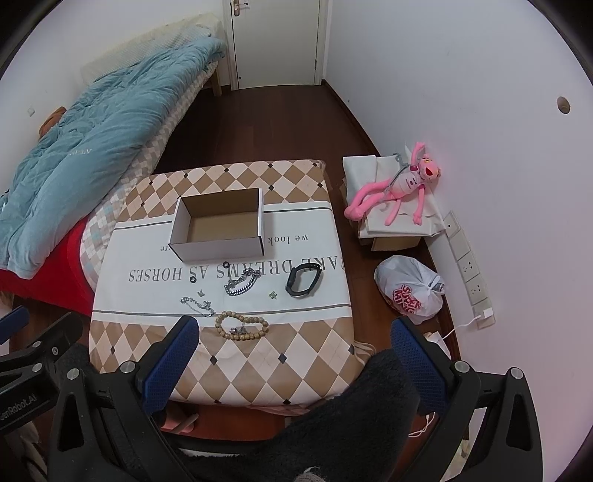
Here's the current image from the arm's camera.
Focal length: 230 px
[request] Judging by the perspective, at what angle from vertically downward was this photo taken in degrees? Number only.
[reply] 32
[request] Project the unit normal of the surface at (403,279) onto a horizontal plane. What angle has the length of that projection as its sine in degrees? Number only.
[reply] 37
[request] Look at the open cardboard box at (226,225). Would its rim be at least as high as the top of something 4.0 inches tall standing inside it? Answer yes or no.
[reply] No.
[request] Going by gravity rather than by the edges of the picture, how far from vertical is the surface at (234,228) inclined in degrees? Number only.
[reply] 88
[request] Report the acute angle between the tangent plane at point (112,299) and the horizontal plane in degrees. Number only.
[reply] 0
